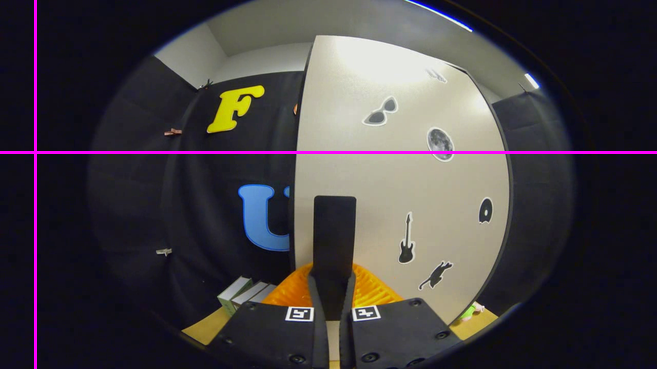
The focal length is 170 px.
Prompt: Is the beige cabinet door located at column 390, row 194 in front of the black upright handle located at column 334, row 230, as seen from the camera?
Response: No

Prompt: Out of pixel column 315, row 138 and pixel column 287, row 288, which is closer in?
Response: Pixel column 287, row 288.

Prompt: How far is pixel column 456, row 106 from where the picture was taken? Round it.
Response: 18 cm, roughly.

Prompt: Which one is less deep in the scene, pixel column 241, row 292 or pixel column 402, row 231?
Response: It looks like pixel column 402, row 231 is nearer.

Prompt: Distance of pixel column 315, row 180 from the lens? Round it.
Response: About 17 cm from the camera.

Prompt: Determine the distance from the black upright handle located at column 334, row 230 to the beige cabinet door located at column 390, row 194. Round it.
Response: That's roughly 8 cm.

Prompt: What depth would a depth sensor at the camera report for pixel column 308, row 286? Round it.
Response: The depth is 10 cm.

